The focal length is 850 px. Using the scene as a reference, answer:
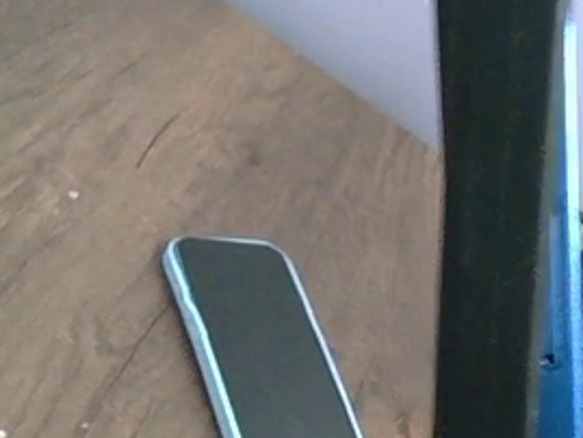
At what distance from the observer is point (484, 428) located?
0.295 ft

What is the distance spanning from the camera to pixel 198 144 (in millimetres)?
574

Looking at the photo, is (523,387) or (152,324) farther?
(152,324)

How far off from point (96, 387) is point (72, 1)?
0.304m

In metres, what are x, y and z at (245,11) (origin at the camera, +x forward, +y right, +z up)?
(0.777, -0.035, 0.174)

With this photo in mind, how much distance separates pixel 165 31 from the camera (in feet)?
2.113

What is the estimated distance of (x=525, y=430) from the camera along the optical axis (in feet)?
0.288

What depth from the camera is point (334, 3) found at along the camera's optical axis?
2.468 ft

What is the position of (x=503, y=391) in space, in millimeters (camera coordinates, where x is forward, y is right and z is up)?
(88, 23, -18)

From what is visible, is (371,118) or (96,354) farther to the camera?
(371,118)

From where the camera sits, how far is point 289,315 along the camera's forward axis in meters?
0.483

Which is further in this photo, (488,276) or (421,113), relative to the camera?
(421,113)

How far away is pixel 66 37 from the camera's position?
0.582 m

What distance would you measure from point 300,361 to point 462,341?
377mm

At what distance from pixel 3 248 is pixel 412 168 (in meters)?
0.345

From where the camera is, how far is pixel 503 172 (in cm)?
8.7

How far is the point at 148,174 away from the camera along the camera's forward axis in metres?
0.530

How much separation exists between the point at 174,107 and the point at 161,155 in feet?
0.171

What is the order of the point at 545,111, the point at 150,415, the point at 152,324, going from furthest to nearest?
the point at 152,324 → the point at 150,415 → the point at 545,111

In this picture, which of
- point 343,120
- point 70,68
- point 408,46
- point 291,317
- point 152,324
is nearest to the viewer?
point 152,324

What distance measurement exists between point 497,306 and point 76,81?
1.638 ft

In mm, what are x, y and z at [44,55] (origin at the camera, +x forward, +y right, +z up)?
(560, -144, 95)

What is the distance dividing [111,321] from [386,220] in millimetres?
246
